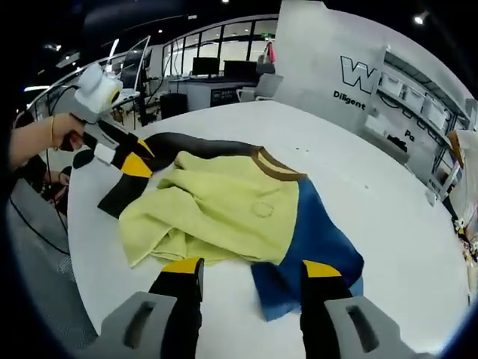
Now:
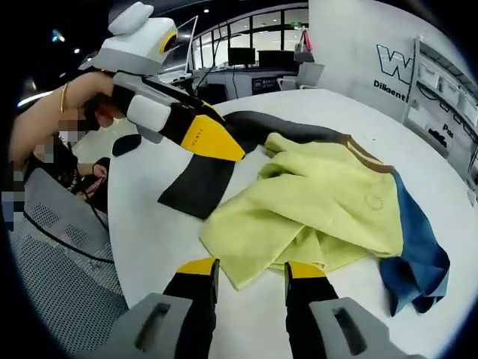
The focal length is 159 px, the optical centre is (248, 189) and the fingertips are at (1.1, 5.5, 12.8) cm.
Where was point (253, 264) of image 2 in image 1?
[140, 251]
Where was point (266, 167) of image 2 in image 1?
[161, 181]
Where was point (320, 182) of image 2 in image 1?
[200, 194]
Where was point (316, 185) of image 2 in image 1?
[194, 196]
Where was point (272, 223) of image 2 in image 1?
[153, 223]
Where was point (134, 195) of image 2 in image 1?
[84, 202]
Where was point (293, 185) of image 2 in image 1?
[168, 196]
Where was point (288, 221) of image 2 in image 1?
[163, 222]
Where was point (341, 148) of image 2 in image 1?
[245, 160]
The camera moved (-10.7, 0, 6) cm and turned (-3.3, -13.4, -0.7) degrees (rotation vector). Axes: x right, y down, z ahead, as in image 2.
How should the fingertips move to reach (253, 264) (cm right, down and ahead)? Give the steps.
Match in image 1: (140, 251)
Lens distortion: too large to triangulate
Estimated depth ≈ 13.8 cm
Right of the camera ≈ 0.4 cm
Down from the camera ≈ 7.1 cm
Offset = (right, down, depth) − fingertips = (0.4, 7.1, 13.8) − (1.1, 5.5, 12.8) = (-0.7, 1.6, 1.0) cm
Would closing now pinch that exact spot? maybe
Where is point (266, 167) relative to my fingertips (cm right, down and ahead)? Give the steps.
Match in image 1: (161, 181)
Lens distortion: too large to triangulate
Estimated depth ≈ 19.6 cm
Right of the camera = (x − centre x) × depth ÷ focal length = (266 − 248) × 19.6 ÷ 159 = 2.2 cm
Down from the camera = (y − centre y) × depth ÷ focal length = (167 − 189) × 19.6 ÷ 159 = -2.7 cm
Offset = (right, down, depth) − fingertips = (2.2, -2.7, 19.6) − (1.1, 5.5, 12.8) = (1.1, -8.2, 6.8) cm
Would closing now pinch that exact spot? no
